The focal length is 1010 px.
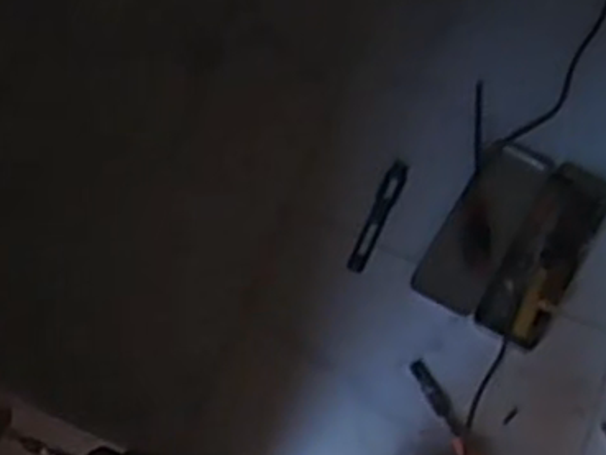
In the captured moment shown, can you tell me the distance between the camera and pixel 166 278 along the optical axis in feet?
4.955

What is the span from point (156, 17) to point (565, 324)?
77.1 cm

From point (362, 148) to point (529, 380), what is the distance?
1.357ft

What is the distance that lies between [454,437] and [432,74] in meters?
0.544

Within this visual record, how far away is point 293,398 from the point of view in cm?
142.5

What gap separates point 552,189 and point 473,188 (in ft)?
0.385

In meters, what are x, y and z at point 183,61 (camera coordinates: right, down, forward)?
(-0.187, -0.259, 1.561)

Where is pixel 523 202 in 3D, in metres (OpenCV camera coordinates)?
(0.321, -0.036, 1.466)

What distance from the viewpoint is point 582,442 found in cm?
136.1

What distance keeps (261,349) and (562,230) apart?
46.1 cm

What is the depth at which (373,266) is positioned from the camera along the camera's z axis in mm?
1458

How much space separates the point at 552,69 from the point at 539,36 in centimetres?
5.9

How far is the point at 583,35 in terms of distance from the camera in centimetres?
156.5

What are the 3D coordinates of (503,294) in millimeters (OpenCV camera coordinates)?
(281, 93, 1417)

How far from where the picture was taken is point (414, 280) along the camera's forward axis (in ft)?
4.744

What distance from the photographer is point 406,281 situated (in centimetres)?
144.6

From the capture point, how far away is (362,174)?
150.4 cm

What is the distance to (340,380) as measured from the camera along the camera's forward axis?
1.420m
